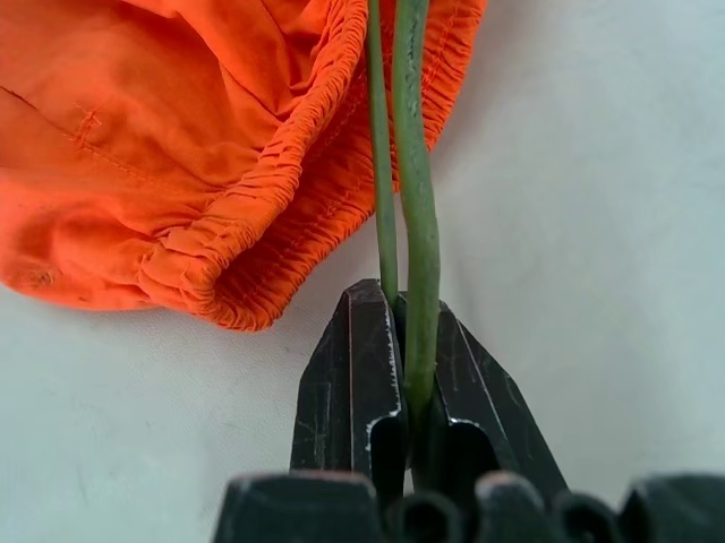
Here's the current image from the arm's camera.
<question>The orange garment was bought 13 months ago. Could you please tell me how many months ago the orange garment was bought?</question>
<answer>13 months ago</answer>
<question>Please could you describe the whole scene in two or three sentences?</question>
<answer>A black, scuffed gripper reaches up from the bottom of the view, with two slender green strands between its jaws. An orange garment with a gathered elastic edge lies at the upper left. Everything is set against a plain, pale surface.</answer>
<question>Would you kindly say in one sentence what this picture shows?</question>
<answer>A dark gripper is closed around thin green stem-like strands, next to a piece of orange clothing on a pale surface.</answer>
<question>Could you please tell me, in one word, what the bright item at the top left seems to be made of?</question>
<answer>Fabric</answer>
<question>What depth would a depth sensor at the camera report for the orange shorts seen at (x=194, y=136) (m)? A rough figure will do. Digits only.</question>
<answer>0.11</answer>
